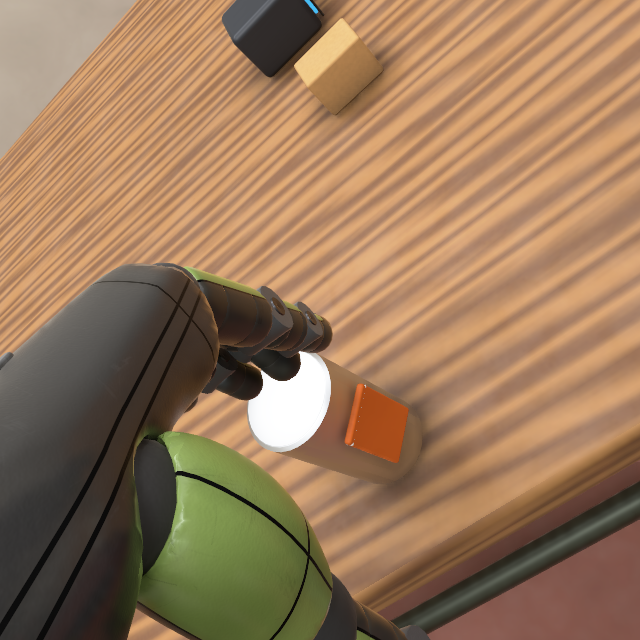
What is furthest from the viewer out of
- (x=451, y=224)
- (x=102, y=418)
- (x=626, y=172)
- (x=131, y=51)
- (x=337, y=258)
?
(x=131, y=51)

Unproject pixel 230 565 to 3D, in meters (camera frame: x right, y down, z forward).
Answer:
(-0.014, 0.039, 0.096)

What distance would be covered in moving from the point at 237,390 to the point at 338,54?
462 mm

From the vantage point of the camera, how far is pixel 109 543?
7.9cm

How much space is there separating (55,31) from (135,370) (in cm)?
343.7

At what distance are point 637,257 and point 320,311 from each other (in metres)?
0.257

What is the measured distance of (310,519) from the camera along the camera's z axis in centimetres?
47.1

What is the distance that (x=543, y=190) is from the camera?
455 mm

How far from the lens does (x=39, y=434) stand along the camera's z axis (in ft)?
0.269

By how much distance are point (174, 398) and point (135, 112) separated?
0.921 meters

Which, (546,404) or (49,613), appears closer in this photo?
(49,613)

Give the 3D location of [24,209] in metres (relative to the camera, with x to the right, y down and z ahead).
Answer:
(-0.513, -0.192, 1.056)

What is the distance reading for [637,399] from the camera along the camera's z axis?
0.364m

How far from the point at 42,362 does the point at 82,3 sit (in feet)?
11.122

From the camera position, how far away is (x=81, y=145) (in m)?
1.010

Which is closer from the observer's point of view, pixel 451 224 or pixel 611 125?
pixel 611 125

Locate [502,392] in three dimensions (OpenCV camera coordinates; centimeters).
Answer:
(12.5, 5.0, 41.6)

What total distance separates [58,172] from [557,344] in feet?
2.963

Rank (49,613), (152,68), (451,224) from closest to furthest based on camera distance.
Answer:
(49,613)
(451,224)
(152,68)

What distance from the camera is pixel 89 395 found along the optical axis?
9.3cm

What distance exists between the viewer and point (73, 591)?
0.238 ft

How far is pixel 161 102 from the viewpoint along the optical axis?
89.1 cm

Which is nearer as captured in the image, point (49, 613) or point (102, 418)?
point (49, 613)
